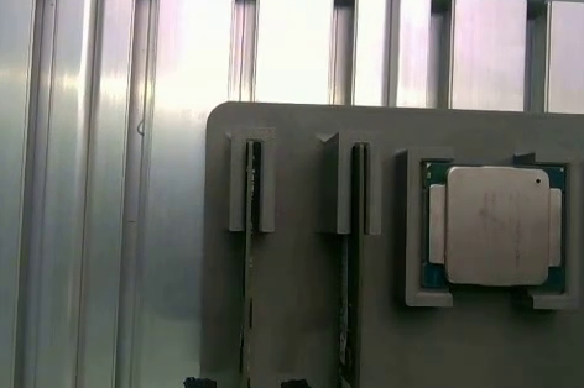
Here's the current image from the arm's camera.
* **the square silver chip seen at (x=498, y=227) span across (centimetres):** 3.8
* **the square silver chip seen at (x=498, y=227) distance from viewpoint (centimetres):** 17.3
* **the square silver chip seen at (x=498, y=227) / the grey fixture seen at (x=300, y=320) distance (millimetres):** 79
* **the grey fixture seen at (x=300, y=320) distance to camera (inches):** 7.2
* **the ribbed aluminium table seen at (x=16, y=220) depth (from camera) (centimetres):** 19.1
